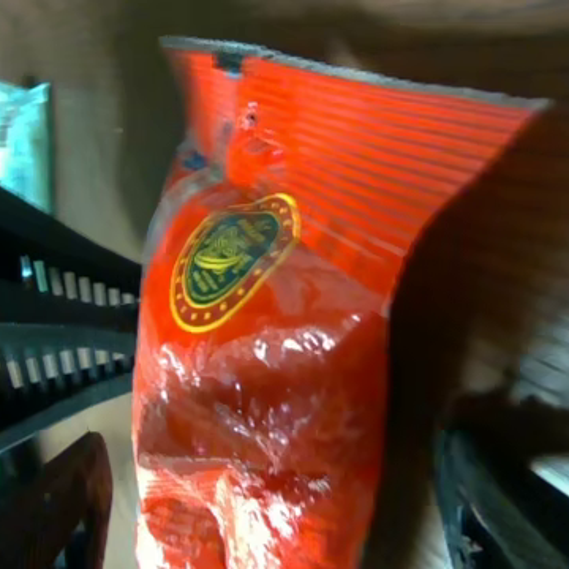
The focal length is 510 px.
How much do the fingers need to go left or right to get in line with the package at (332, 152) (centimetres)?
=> right by 1.2
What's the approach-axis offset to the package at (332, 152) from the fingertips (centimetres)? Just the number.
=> 1.6
